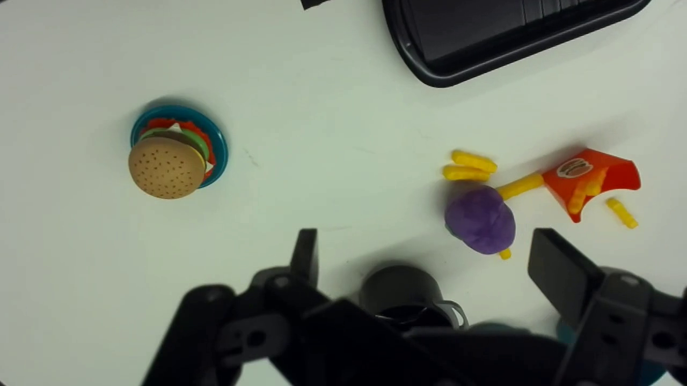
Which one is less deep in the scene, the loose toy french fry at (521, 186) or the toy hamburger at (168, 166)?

The toy hamburger.

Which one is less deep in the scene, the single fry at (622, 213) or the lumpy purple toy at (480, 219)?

The lumpy purple toy.

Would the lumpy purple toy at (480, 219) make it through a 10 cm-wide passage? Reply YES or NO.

YES

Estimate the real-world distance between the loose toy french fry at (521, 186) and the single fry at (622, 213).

Approximately 14.6 cm.

